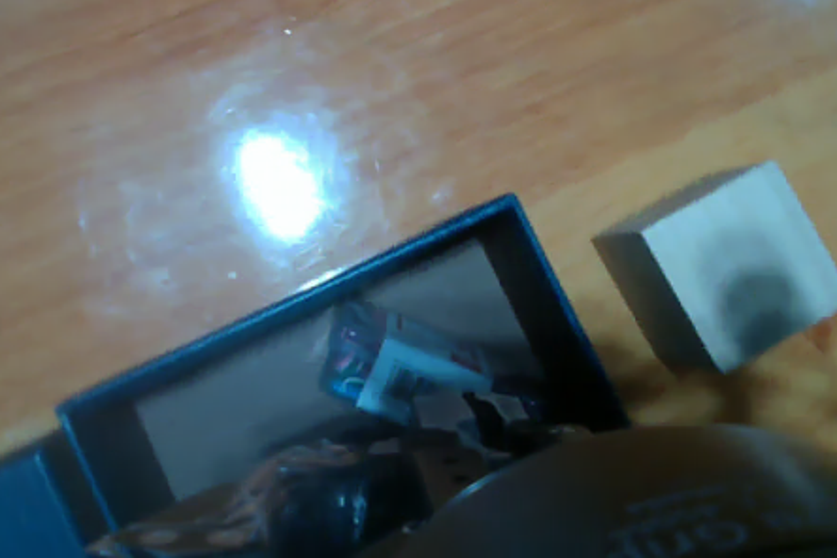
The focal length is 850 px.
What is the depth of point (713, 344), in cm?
26.5
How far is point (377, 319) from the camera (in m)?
0.285
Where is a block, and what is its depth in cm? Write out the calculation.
Pixel: (721, 264)
Endpoints: (637, 318), (810, 222)
Apparent span = √((810 − 637)² + (318 − 222)²) = 198 px
Actual span ≈ 6.5 cm
Depth = focal length × actual span / apparent span = 850 × 6.5 / 198 = 27.9 cm
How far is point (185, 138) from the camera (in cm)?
32.0
